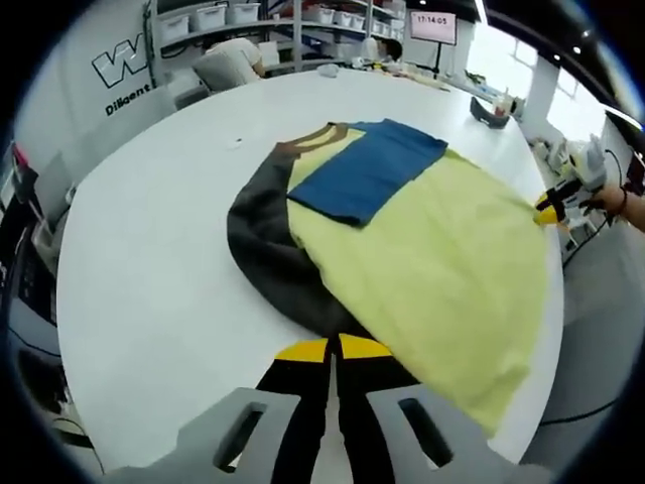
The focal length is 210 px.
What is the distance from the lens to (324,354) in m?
0.09

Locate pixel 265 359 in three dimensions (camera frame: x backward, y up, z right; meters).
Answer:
(-0.136, -0.086, -0.046)

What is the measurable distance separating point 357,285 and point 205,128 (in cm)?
49.4

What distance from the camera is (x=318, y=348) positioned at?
9.3 centimetres

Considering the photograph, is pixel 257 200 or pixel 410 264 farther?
pixel 257 200

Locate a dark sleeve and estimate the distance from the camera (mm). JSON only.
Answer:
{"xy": [257, 242], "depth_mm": 159}

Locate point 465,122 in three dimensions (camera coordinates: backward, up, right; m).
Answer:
(-0.497, 0.380, 0.438)

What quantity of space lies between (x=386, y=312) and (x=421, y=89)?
1.09 meters

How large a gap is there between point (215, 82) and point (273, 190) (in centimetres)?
137.6

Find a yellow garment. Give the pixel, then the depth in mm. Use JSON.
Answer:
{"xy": [433, 262], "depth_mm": 185}

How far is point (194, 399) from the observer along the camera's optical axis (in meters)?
0.11

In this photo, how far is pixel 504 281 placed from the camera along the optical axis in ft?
0.56

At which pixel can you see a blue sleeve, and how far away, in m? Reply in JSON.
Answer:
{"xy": [363, 171], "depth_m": 0.260}

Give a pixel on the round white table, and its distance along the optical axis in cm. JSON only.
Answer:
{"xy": [151, 282], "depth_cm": 16.5}

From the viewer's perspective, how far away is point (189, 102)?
129.2 cm

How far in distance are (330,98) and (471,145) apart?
392mm

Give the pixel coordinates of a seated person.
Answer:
(230, 67)

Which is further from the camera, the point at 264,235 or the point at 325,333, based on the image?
the point at 264,235

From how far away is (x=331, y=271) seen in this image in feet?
0.56

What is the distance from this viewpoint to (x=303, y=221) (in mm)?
204

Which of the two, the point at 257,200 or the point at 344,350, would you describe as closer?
the point at 344,350

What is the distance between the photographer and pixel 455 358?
0.13m
